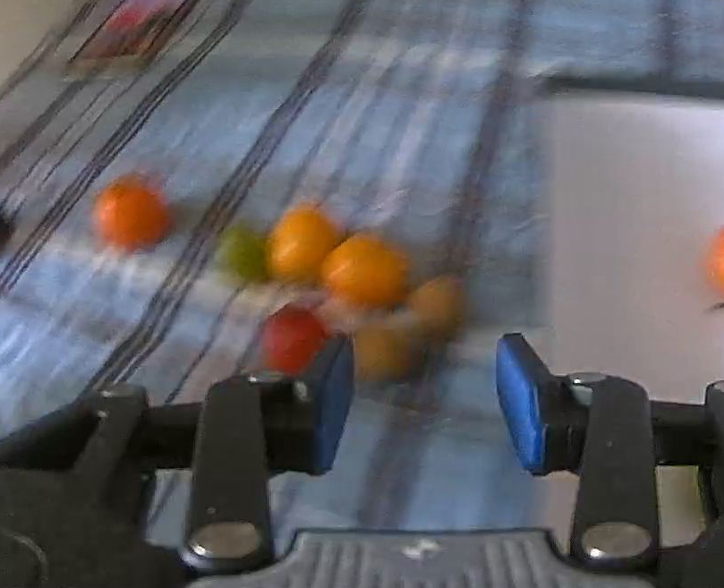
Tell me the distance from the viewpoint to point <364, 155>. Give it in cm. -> 35.9 cm
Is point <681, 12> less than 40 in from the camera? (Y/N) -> Y
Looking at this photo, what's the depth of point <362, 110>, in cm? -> 38.9 cm
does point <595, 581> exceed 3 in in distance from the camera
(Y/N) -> N
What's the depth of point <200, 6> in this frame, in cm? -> 51.8 cm
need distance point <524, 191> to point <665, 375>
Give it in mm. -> 125 mm
